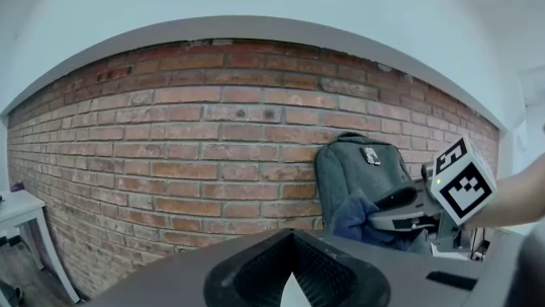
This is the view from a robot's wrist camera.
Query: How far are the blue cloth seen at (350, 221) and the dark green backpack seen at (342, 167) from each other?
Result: 14.6 cm.
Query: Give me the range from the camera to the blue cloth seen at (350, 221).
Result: 22.2 cm.
